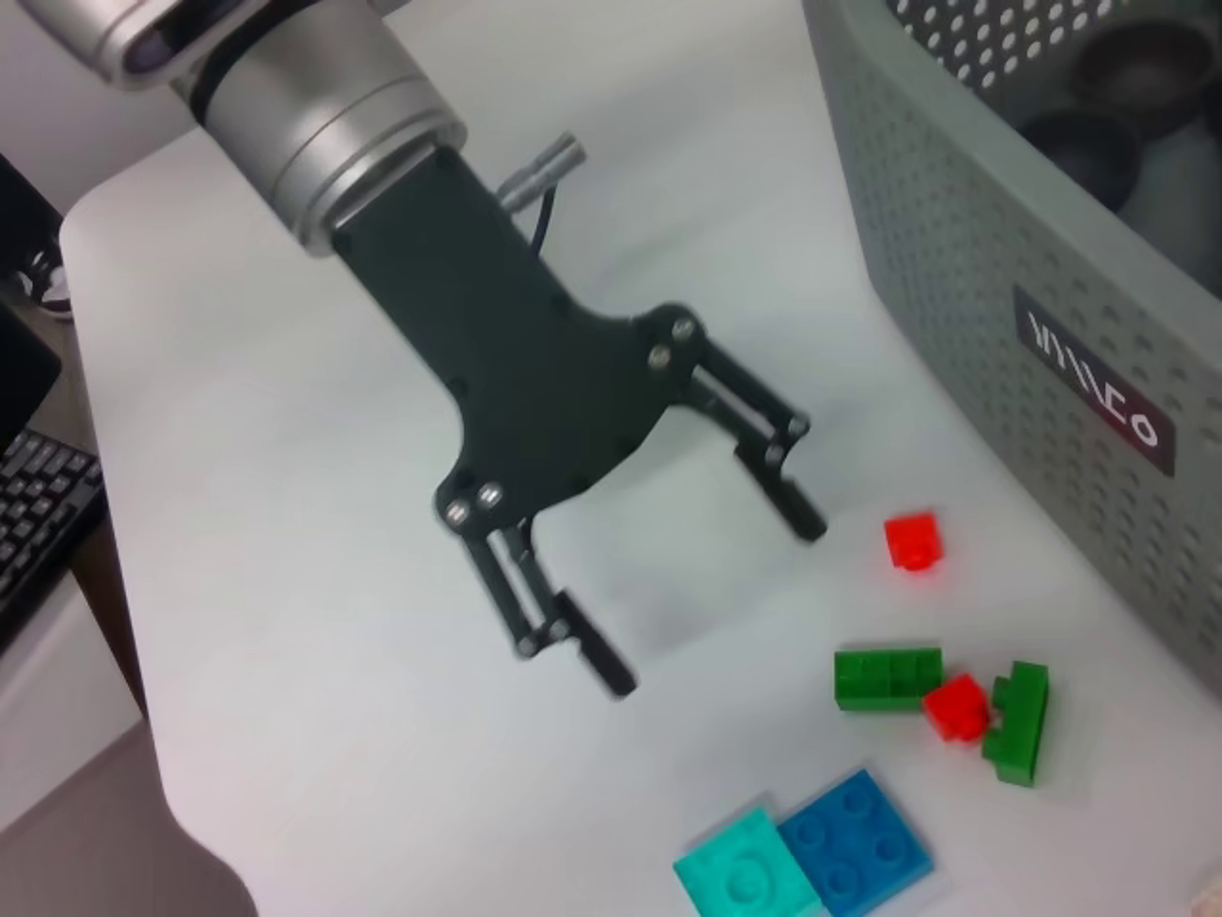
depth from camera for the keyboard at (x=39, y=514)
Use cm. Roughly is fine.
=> Close to 78 centimeters.
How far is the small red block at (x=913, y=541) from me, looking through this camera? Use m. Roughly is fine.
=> Maybe 0.36 meters.
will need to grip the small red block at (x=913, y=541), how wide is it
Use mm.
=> Approximately 15 millimeters.
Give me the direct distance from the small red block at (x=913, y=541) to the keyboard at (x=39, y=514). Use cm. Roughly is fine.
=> roughly 64 centimeters
